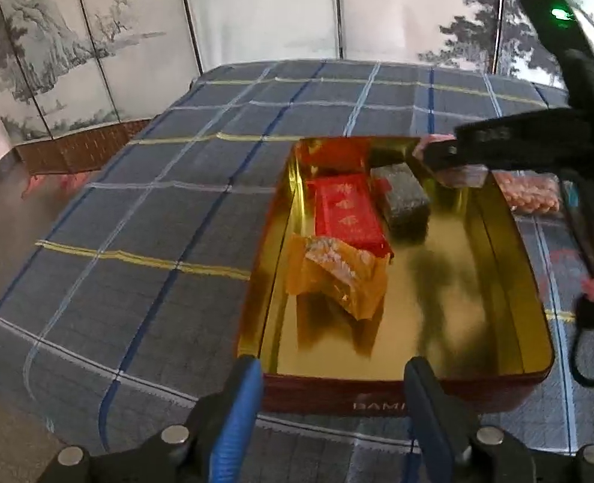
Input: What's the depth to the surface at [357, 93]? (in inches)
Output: It's roughly 21.1 in from the lens.
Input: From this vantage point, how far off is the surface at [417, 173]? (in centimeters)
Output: Around 34.9 cm.
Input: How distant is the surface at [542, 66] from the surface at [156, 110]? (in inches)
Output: Roughly 57.3 in in a straight line.
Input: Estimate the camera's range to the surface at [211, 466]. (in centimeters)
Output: Depth: 6.8 cm.
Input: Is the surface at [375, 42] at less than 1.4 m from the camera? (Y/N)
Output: Y
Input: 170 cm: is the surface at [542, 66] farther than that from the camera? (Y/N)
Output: N
